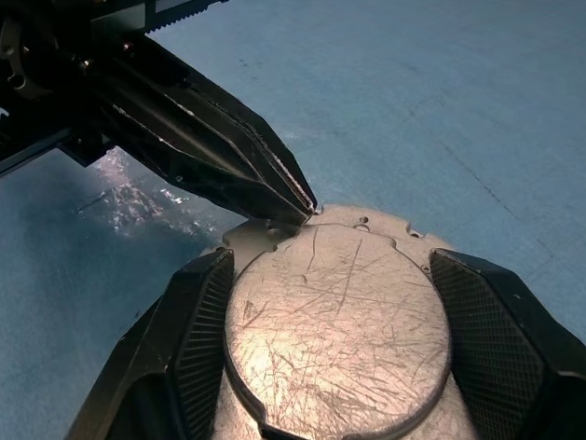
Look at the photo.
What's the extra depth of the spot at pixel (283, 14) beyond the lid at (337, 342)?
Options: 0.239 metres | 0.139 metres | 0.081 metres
0.239 metres

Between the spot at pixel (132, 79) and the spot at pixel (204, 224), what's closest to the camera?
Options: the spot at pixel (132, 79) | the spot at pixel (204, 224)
the spot at pixel (132, 79)

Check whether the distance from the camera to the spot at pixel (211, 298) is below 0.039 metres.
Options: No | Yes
No

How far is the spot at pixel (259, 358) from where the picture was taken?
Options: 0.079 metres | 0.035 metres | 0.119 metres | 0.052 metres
0.079 metres

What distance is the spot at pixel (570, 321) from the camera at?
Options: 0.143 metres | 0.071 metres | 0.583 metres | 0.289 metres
0.143 metres

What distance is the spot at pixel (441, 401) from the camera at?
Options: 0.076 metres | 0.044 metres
0.076 metres

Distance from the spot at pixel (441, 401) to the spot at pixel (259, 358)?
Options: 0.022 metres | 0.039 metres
0.039 metres

